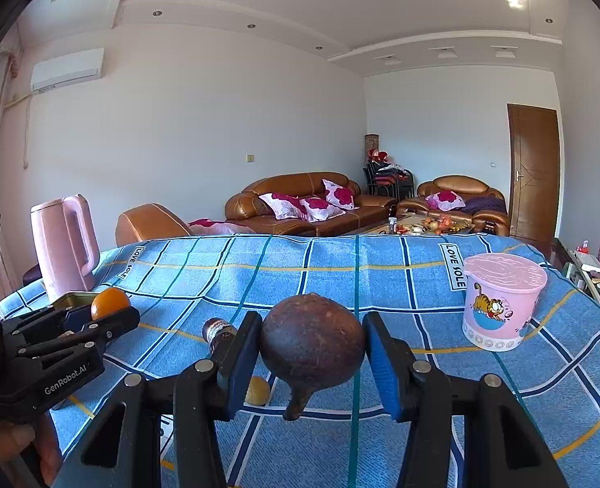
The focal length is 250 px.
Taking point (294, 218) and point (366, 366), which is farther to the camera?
point (294, 218)

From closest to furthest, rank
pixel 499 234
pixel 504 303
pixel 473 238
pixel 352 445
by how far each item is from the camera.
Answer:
pixel 352 445
pixel 504 303
pixel 473 238
pixel 499 234

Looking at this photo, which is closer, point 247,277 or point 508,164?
point 247,277

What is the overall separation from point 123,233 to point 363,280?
1476mm

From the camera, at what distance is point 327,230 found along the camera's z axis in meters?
2.366

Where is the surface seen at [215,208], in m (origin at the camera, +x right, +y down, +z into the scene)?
(-0.904, -0.378, 2.569)

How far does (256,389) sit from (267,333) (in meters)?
0.114

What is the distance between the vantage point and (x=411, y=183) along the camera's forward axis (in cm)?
370.1

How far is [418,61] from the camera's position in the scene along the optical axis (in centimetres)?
291.0

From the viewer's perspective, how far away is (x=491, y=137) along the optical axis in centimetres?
273.1

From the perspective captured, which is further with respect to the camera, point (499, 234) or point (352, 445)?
point (499, 234)

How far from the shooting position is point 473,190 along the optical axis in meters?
2.808

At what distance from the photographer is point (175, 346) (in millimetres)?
250

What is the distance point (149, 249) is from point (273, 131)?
110.85 inches

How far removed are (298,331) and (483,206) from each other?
11.140 feet

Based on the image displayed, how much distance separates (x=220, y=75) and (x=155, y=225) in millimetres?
2137

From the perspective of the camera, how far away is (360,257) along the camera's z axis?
0.375 metres

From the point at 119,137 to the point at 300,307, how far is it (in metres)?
2.556

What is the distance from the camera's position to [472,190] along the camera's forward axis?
111.04 inches

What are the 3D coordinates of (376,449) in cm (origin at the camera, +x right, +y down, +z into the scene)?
(5.1, 14.0, 12.3)

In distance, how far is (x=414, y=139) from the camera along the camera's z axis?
362.2 cm

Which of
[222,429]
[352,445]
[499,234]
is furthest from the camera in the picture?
[499,234]

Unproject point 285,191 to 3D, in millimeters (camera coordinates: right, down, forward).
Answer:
(-165, -589, 2788)
